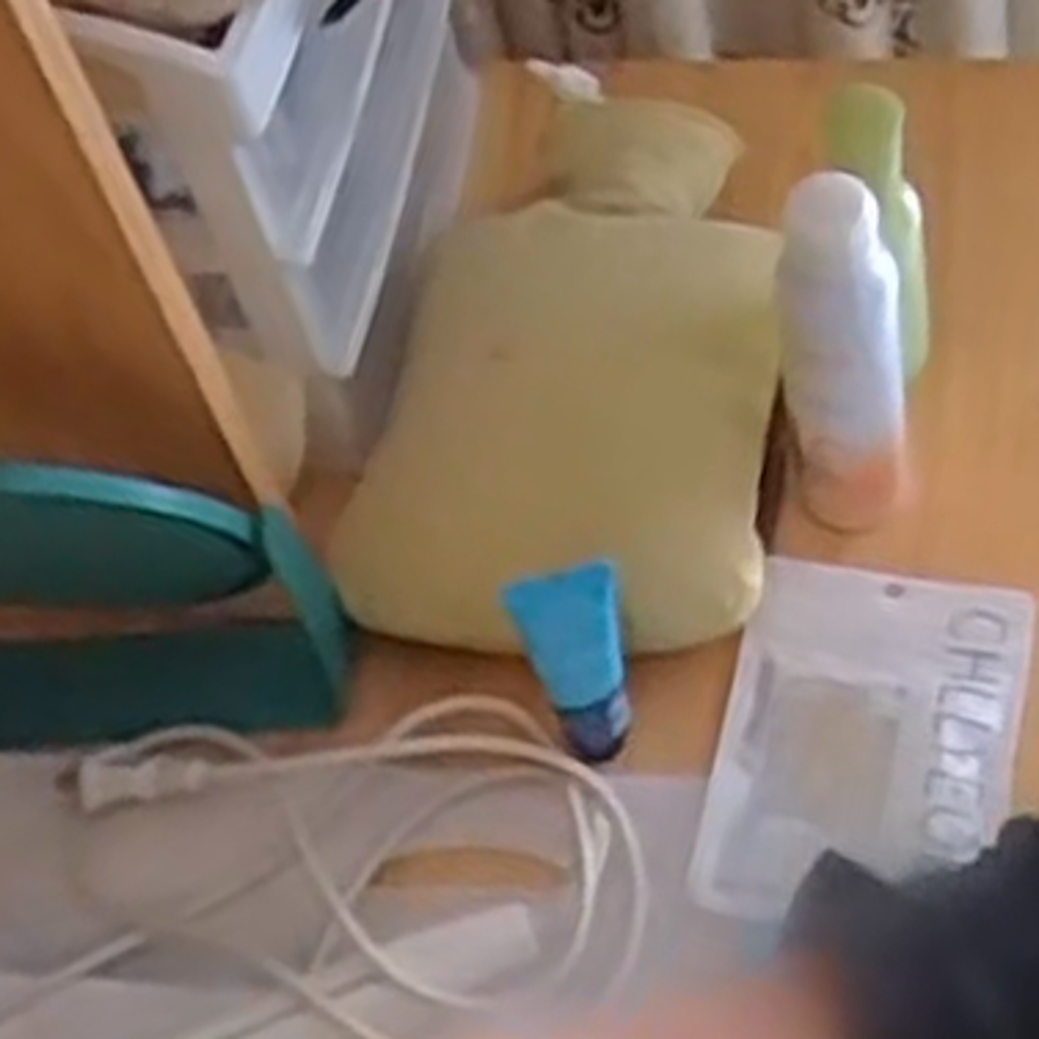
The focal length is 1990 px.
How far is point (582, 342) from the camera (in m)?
0.750
